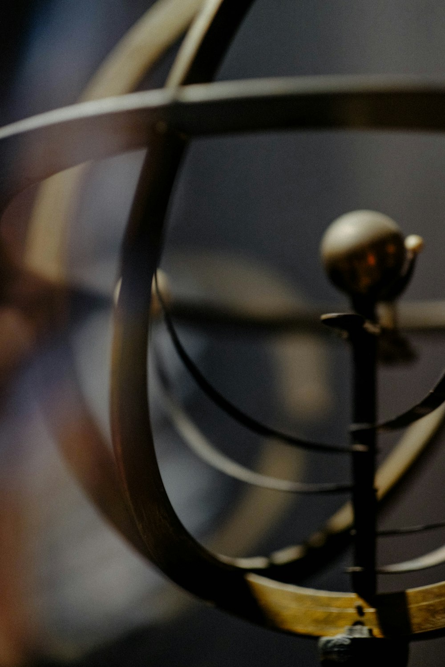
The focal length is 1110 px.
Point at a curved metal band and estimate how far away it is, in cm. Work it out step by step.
Location: (227, 461)
Edges: (163, 404), (348, 491)
Apparent size = sqrt((348 - 163)**2 + (491 - 404)**2) = 204 px
Actual size ~ 7.8 cm
Depth = focal length * actual size / apparent size = 1110 * 7.8 / 204 = 42.4 cm
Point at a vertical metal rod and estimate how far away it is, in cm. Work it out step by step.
Location: (365, 460)
Edges: (361, 310), (367, 598)
Apparent size = sqrt((367 - 361)**2 + (598 - 310)**2) = 288 px
Actual size ~ 9.2 cm
Depth = focal length * actual size / apparent size = 1110 * 9.2 / 288 = 35.5 cm
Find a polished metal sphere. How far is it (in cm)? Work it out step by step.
Location: (363, 253)
Edges: (358, 210), (368, 297)
Apparent size = sqrt((368 - 358)**2 + (297 - 210)**2) = 88 px
Actual size ~ 2.9 cm
Depth = focal length * actual size / apparent size = 1110 * 2.9 / 88 = 36.6 cm
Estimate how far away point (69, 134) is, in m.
0.291
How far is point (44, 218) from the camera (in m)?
0.403
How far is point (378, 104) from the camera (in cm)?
28.0
